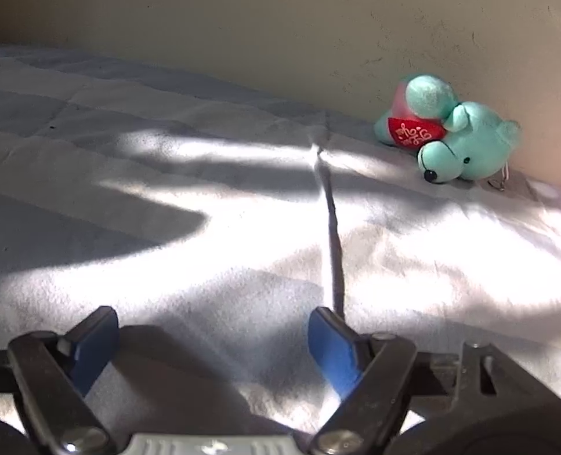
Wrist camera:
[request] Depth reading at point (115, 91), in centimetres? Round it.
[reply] 32 cm
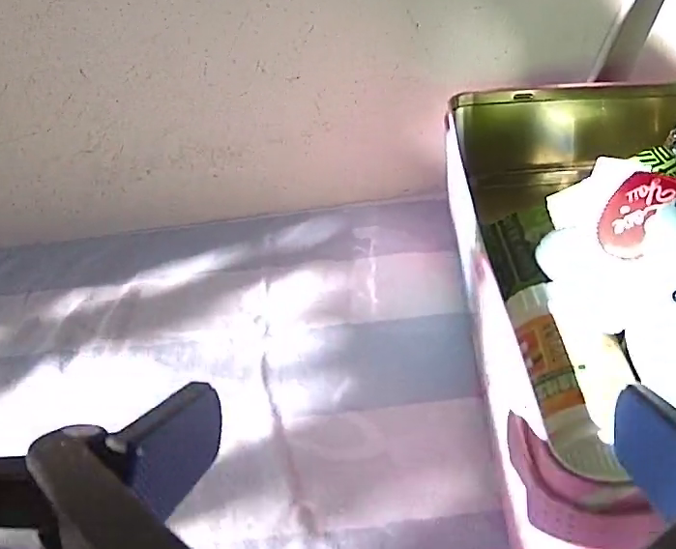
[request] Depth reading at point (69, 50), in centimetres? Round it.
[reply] 39 cm
